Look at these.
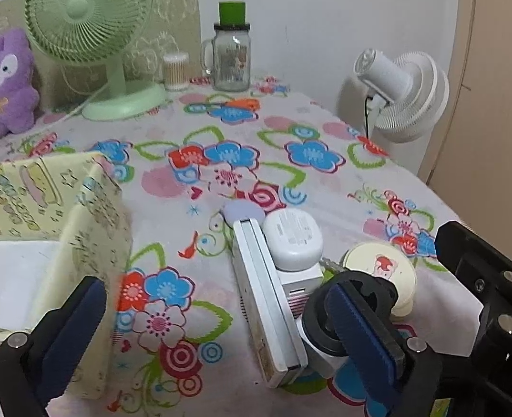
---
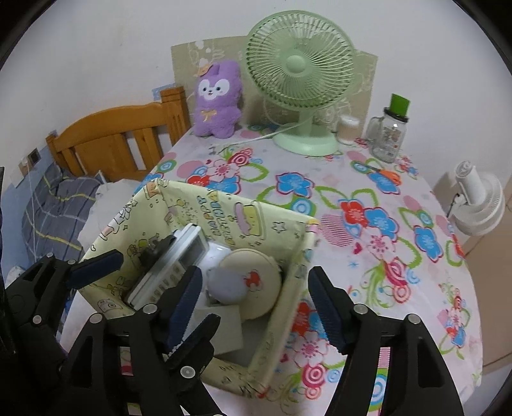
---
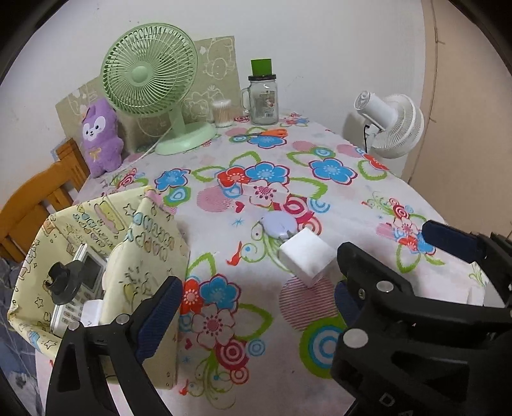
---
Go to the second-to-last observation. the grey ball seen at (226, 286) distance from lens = 17.2 cm
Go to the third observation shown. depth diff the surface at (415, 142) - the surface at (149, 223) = 34.6 cm
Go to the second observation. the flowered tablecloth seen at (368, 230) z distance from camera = 27.9 cm
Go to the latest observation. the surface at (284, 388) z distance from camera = 11.6 cm
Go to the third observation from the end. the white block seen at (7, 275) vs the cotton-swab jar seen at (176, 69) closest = the white block
